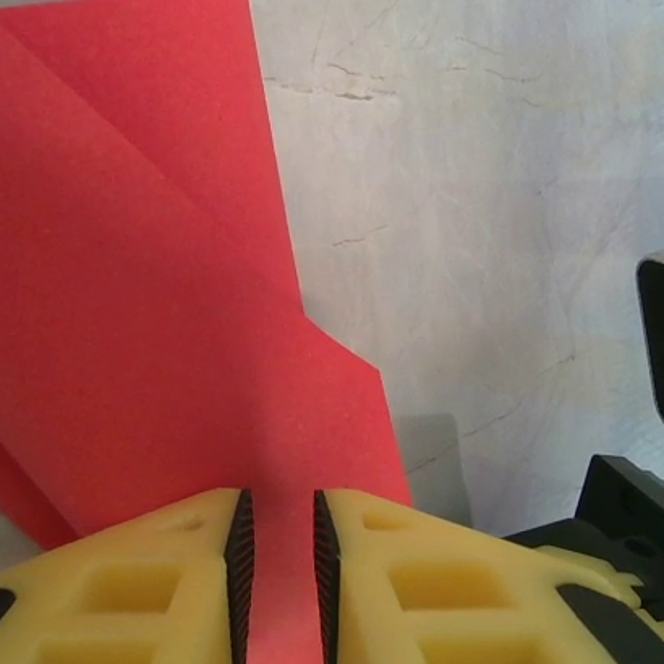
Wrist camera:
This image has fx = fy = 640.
Aligning the fingers with the red paper located at [122, 344], as seen in the wrist camera, takes a vertical move of 1.1 inches up.
Lining my fingers up with the red paper located at [122, 344] takes a sideways move of 0.8 inches left.
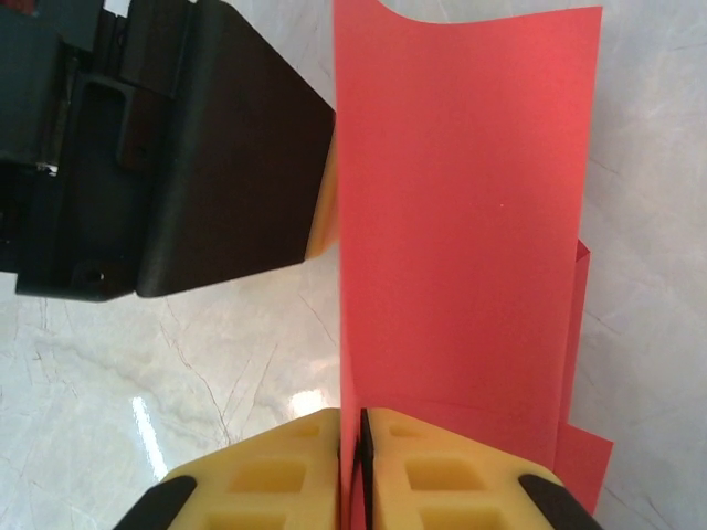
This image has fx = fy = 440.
Aligning the fingers with the paper located at [462, 122], as seen in the wrist camera, takes a vertical move of 2.2 inches up.
Lining my fingers up with the paper located at [462, 122] takes a sideways move of 1.2 inches right.
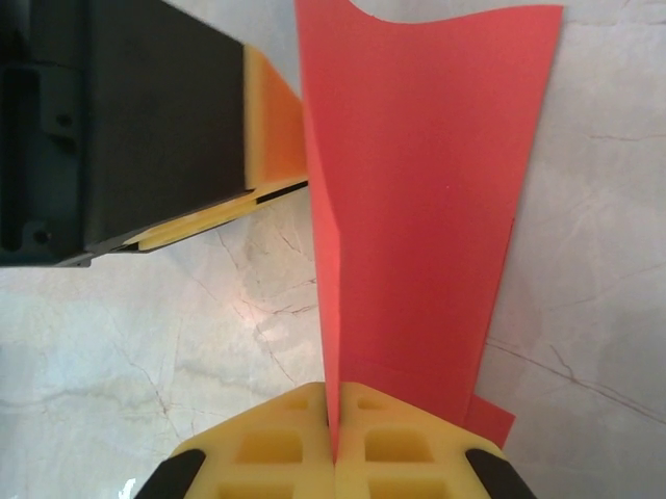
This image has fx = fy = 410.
Aligning the fingers with the red sheet located at [421, 111], as seen in the wrist camera, takes a vertical move of 2.2 inches up.
Lining my fingers up with the red sheet located at [421, 111] takes a sideways move of 1.0 inches right.
